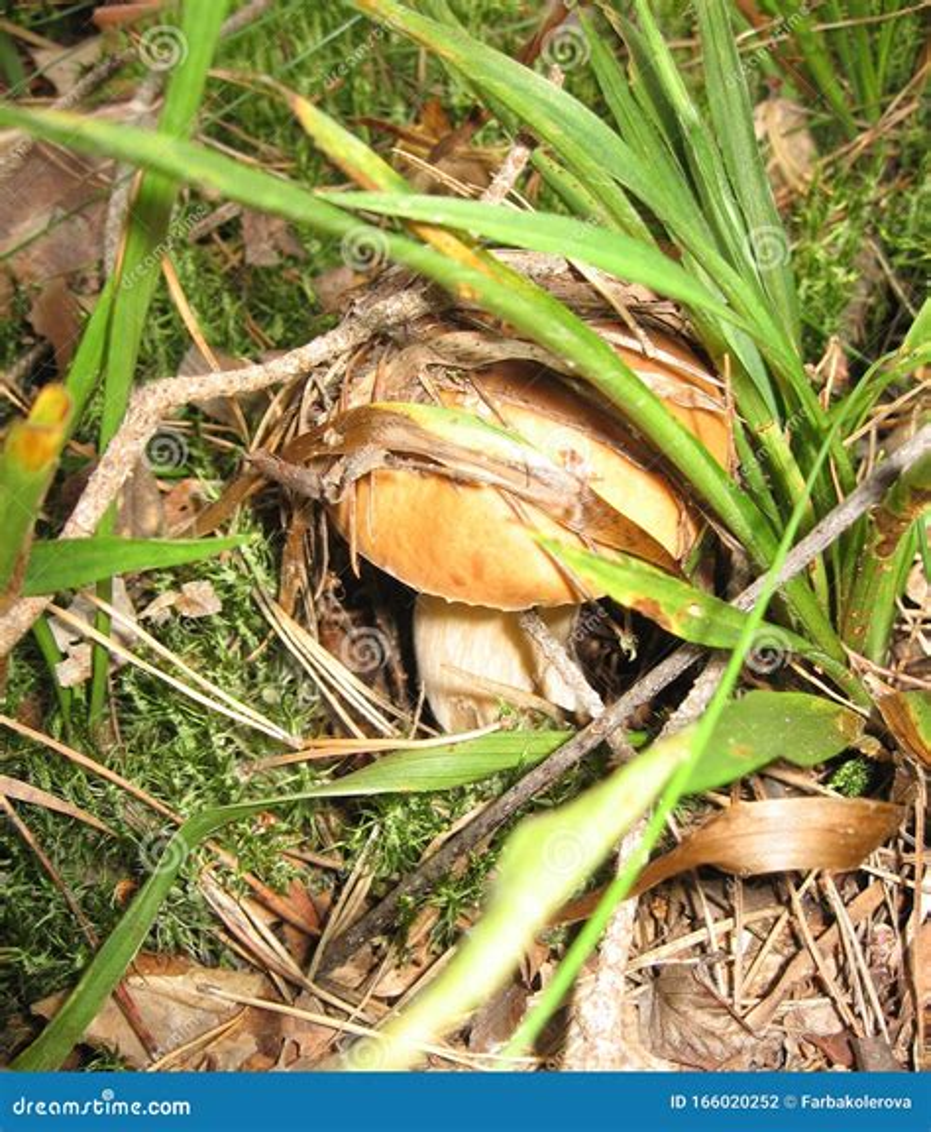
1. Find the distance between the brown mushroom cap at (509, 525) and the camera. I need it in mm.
316 millimeters
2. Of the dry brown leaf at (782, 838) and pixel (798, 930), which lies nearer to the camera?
The dry brown leaf at (782, 838)
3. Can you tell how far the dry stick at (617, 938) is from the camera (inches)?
12.1 inches
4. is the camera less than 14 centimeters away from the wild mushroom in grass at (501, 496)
Nope
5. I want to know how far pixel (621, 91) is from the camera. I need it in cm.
34.3 centimeters
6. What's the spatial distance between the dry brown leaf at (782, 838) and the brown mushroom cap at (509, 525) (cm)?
7.8 centimeters
